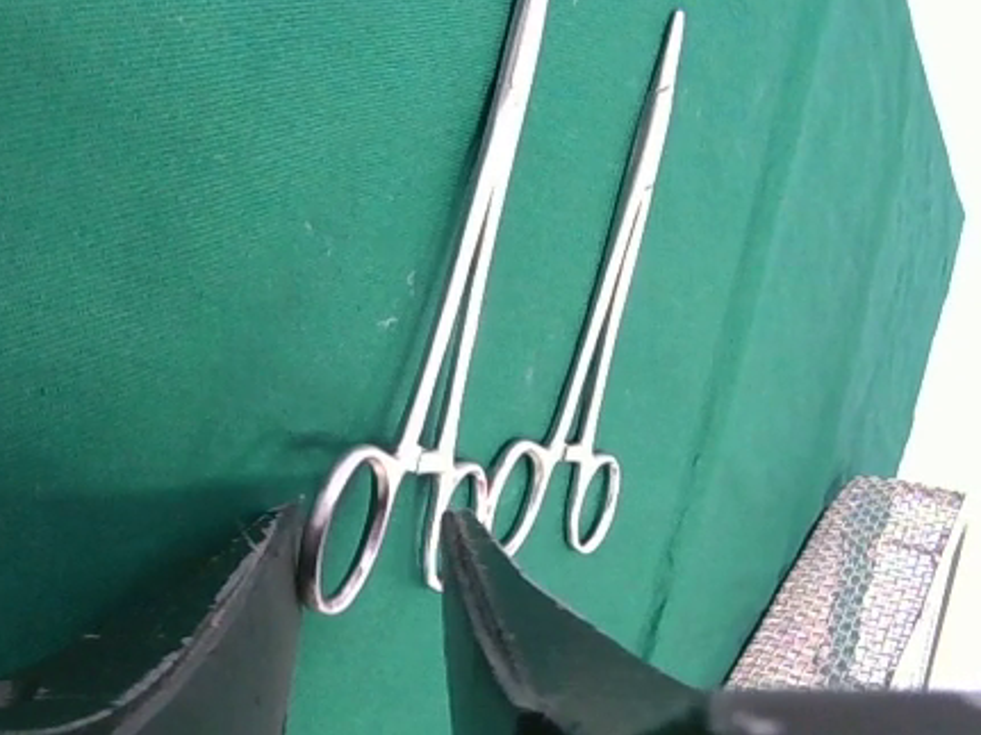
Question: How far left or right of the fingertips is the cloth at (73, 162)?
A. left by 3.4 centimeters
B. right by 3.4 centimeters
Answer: A. left by 3.4 centimeters

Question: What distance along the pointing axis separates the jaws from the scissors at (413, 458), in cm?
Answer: 2.2 centimeters

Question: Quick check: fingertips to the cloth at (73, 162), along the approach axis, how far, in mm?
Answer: 9 millimeters

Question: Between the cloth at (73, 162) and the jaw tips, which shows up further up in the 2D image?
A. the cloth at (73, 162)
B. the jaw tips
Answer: A. the cloth at (73, 162)

